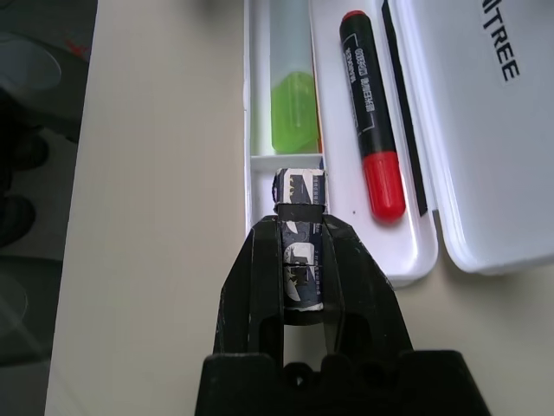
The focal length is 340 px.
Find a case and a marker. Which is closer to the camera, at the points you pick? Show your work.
Case: at (479, 91), depth ≈ 14.4 cm
Marker: at (376, 140), depth ≈ 16.9 cm
Compare the depths: 14.4 < 16.9
Answer: case
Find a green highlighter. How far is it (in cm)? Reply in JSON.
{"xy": [295, 132], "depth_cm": 16.9}
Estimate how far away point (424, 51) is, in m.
0.181
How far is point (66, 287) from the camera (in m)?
0.158
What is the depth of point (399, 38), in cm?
19.4
